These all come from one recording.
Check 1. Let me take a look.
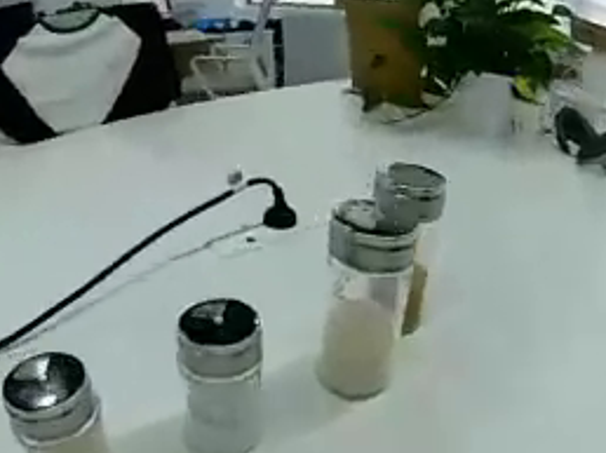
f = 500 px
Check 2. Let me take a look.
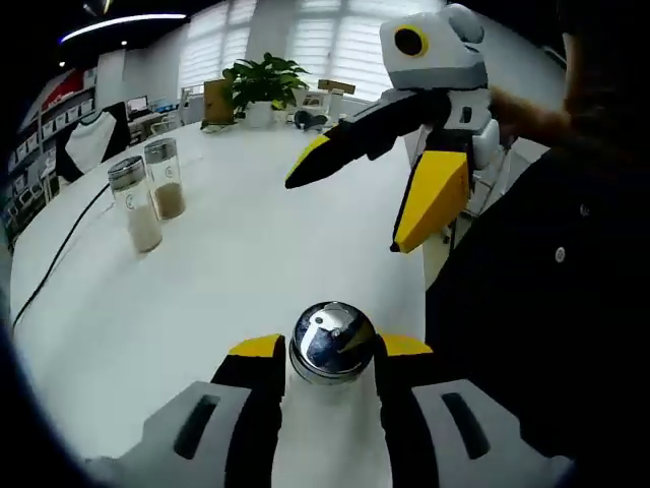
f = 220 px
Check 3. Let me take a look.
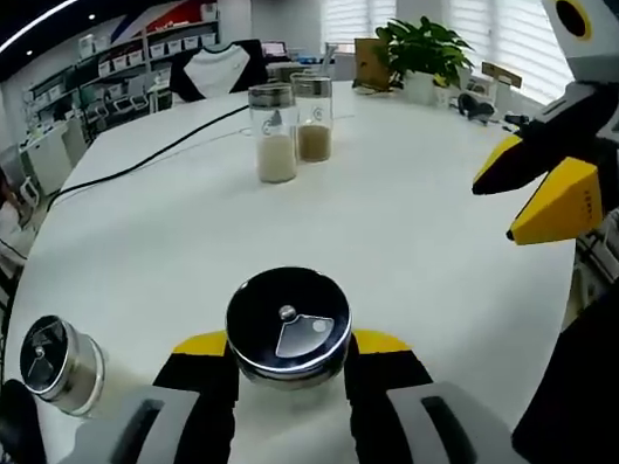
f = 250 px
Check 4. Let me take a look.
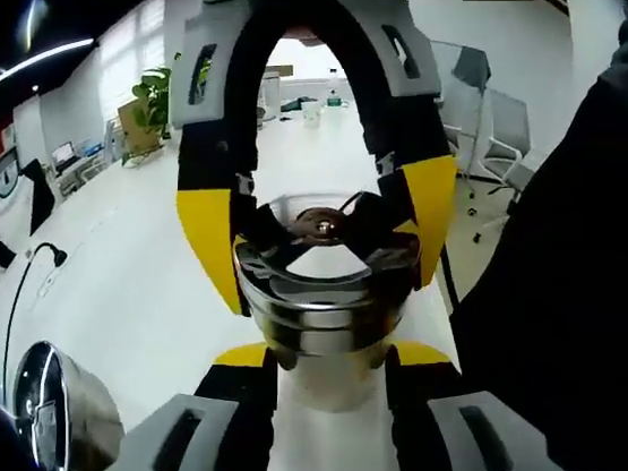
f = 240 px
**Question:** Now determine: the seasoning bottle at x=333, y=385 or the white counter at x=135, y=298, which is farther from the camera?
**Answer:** white counter

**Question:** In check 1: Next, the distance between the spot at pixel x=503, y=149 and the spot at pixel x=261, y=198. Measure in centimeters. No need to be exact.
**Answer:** 55

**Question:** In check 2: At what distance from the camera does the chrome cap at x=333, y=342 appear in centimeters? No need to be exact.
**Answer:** 10

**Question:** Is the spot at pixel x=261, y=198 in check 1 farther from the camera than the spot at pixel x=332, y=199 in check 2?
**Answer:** Yes.

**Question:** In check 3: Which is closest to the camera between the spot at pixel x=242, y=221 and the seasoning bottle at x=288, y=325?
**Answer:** seasoning bottle at x=288, y=325

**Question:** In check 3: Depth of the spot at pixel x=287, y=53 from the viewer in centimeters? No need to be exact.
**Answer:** 276

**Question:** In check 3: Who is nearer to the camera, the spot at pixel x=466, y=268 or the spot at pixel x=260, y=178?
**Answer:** spot at pixel x=466, y=268

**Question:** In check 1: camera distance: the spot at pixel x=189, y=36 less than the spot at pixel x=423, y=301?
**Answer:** No.

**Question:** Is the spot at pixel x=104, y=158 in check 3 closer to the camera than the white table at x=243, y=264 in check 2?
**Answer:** No.

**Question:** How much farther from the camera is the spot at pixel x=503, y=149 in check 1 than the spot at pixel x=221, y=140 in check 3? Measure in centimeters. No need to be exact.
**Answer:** 46

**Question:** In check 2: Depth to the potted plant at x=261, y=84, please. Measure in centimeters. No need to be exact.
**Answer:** 67

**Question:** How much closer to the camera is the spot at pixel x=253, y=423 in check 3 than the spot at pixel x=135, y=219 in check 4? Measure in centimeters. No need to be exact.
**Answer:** 22

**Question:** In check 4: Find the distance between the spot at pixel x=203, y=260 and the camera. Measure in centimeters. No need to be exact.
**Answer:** 7

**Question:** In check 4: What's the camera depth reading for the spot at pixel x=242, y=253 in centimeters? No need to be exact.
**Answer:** 7

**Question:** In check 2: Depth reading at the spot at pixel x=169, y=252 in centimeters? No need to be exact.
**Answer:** 22

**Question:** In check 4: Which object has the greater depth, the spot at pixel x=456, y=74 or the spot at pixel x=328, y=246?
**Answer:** spot at pixel x=456, y=74

